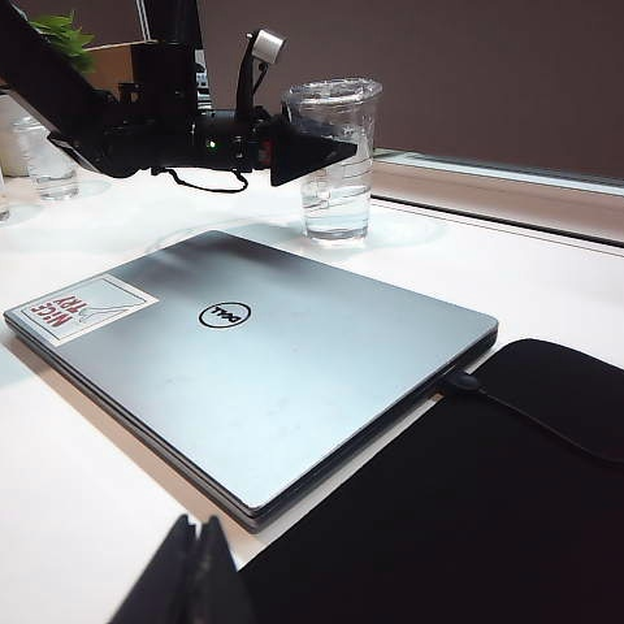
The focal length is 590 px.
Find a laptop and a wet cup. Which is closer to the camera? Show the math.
Laptop: pixel (252, 360), depth ≈ 38.9 cm
Wet cup: pixel (333, 109), depth ≈ 52.5 cm
Depths: 38.9 < 52.5
Closer: laptop
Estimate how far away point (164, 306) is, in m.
0.473
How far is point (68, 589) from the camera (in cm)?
27.2
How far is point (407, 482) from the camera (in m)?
0.298
